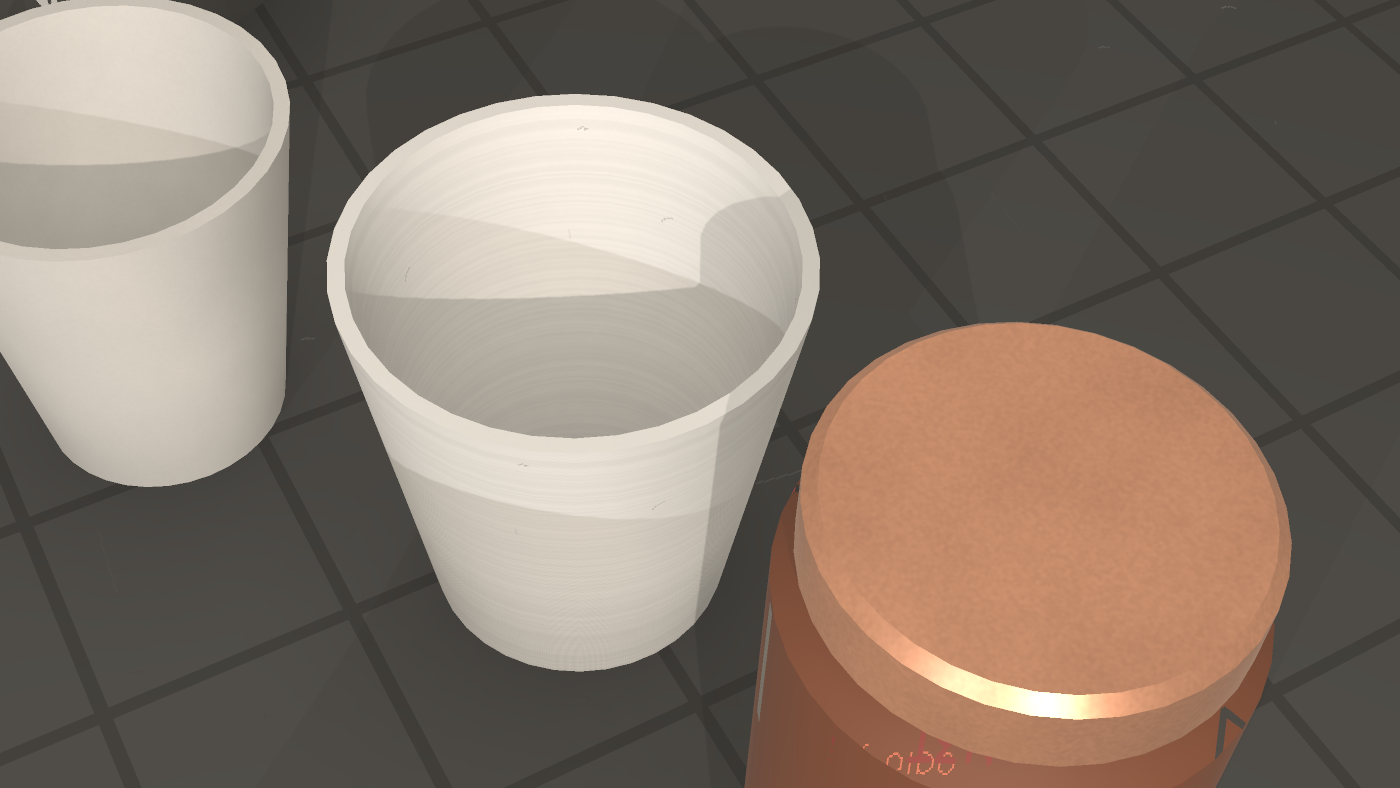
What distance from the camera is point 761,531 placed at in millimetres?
401

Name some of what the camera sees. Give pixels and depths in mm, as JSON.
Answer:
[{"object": "cup", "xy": [121, 165], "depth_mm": 402}]

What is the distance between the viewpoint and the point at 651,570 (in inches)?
13.62

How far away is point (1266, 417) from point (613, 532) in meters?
0.171

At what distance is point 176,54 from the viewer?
38.4 centimetres

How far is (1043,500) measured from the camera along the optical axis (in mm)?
237

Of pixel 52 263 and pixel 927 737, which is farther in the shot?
pixel 52 263

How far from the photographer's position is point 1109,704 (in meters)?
0.220

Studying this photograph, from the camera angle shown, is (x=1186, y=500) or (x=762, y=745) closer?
(x=1186, y=500)

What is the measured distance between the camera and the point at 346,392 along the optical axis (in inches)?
16.54

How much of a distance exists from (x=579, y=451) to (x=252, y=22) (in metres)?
0.240

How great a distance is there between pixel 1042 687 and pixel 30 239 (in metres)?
0.259

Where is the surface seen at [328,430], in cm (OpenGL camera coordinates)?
(-8.0, -0.8, -41.3)

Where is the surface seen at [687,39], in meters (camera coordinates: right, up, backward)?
(-0.003, 0.092, -0.499)

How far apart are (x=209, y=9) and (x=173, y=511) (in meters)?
0.149

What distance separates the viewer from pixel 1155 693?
221 millimetres

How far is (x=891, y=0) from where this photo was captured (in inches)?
20.18

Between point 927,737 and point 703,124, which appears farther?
point 703,124
